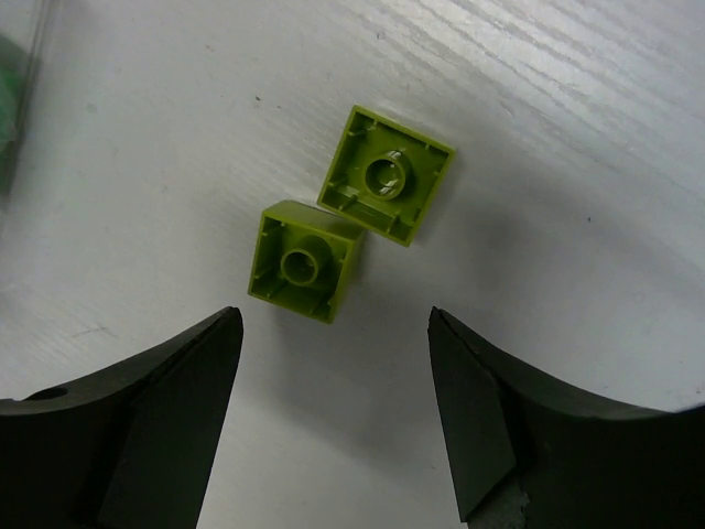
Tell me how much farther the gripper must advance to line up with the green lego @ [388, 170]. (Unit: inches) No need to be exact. ~1 in
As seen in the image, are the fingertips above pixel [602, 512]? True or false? true
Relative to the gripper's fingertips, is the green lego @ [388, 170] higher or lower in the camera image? higher
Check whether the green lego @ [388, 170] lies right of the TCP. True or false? true
